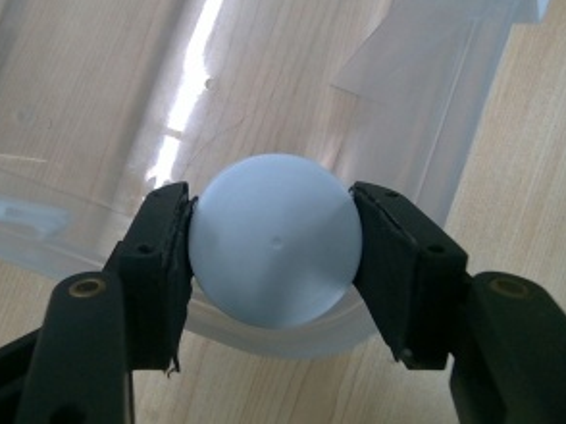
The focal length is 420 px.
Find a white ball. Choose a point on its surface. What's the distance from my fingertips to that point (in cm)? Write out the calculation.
Where the fingertips would meet: pixel (262, 220), depth: about 11.4 cm
White ball: pixel (276, 236), depth: about 8.8 cm
Forward = object depth - fingertip depth = 8.8 - 11.4 = -2.6 cm
Right of the fingertips: about 0.1 cm
Down from the fingertips: about 0.2 cm
Distance = sqrt(forward^2 + right^2 + down^2) = sqrt((-2.6)^2 + 0.1^2 + 0.2^2) = 2.6 cm
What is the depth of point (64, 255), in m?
0.198
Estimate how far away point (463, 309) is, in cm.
7.1
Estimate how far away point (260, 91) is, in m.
0.200
